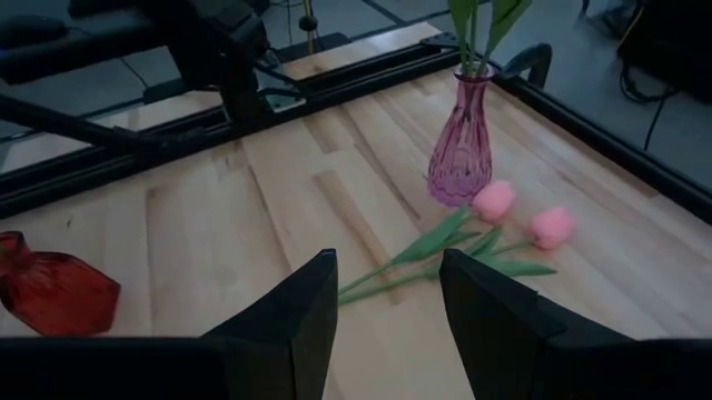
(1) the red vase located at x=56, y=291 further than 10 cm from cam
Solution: yes
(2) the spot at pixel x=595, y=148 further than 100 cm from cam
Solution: no
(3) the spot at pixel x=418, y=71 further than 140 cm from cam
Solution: no
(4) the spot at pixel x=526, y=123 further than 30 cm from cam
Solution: yes
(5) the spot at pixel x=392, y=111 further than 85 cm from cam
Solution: no
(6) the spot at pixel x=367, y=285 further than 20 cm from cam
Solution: yes
